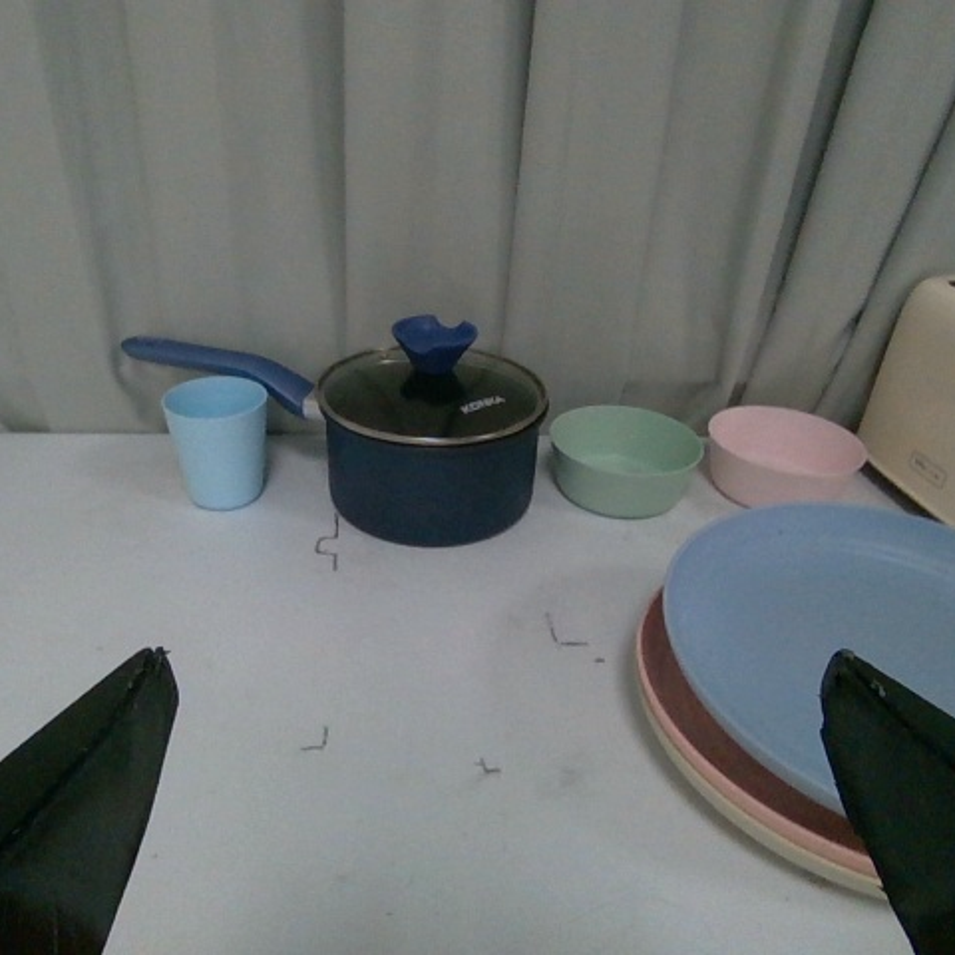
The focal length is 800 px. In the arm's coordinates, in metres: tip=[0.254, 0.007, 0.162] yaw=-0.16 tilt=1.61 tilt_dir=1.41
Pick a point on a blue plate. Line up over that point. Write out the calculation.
Blue plate: at (788, 585)
Going straight down, the gripper lands: below the picture
Offset right in the picture: about 0.232 m
Offset up in the picture: about 0.321 m
Picture right, in the arm's axes = (cos(yaw), sin(yaw)) = (cos(-0.16), sin(-0.16)) = (0.987, -0.159)
Picture up, in the arm's axes = (-sin(yaw), cos(yaw)) = (0.159, 0.987)
Move = offset right * picture right + offset up * picture up = 0.232 * (0.987, -0.159) + 0.321 * (0.159, 0.987) = (0.280, 0.280) m
Target = tip + move = (0.254, 0.007) + (0.280, 0.280) = (0.534, 0.287) m
Distance to move = sqrt(0.280^2 + 0.280^2) = 0.396 m
Already lined up (within 0.02 m)? 0.396 >= 0.02, so no
